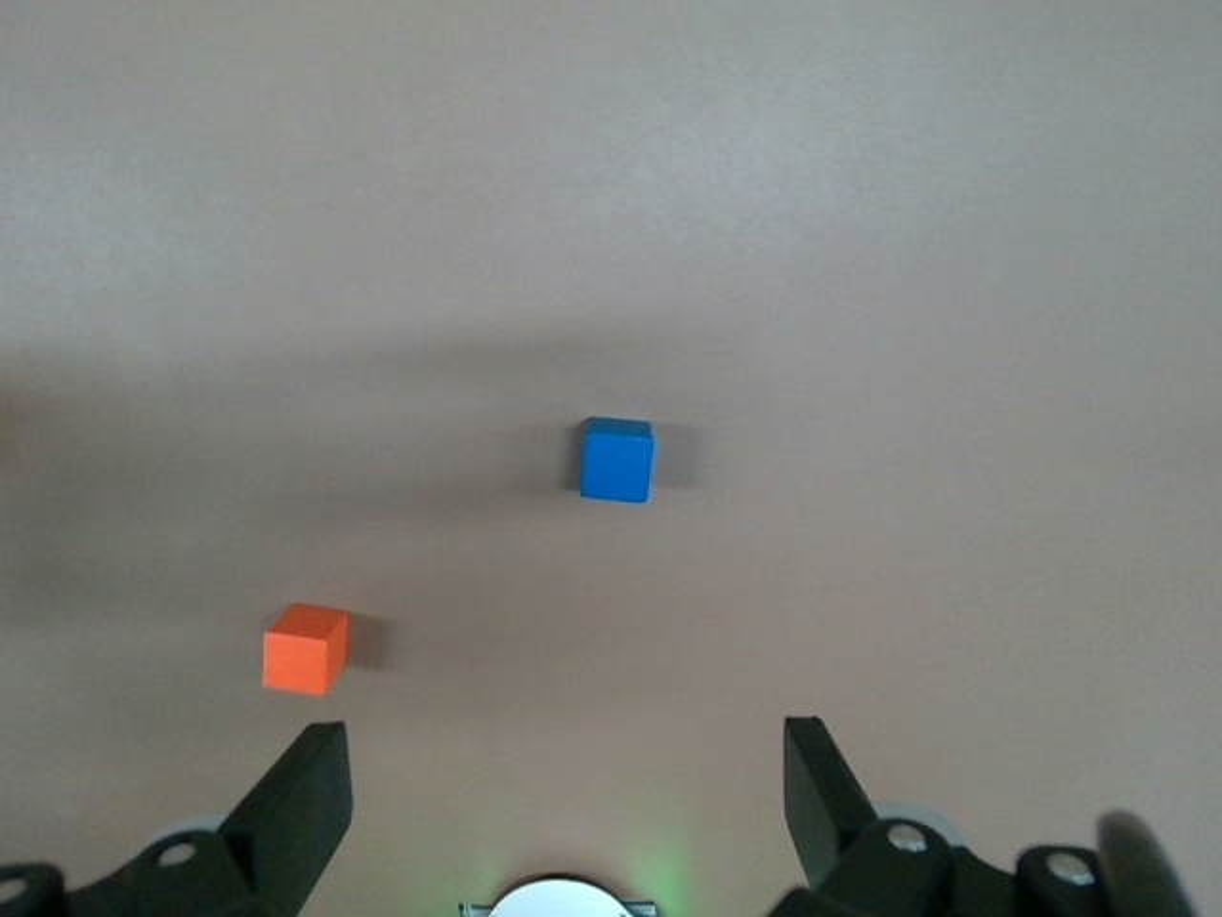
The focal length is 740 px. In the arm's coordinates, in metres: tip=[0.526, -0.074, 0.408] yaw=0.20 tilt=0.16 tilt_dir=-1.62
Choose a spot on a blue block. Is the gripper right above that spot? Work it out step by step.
Blue block: pixel (617, 447)
Where the gripper would land: (617, 391)
Offset right in the image ≈ 0.001 m
Offset up in the image ≈ -0.033 m
Image right, in the arm's axes = (cos(yaw), sin(yaw)) = (cos(0.20), sin(0.20)) = (0.980, 0.199)
Image up, in the arm's axes = (-sin(yaw), cos(yaw)) = (-0.199, 0.980)
Move = offset right × image right + offset up × image up = 0.001 × (0.980, 0.199) + (-0.033) × (-0.199, 0.980) = (0.008, -0.032) m
New position = tip + move = (0.526, -0.074) + (0.008, -0.032) = (0.534, -0.106) m
Distance to move = √(0.008² + (-0.032)²) = 0.033 m
Lined up (within 0.02 m)? 0.033 ≥ 0.02, so no
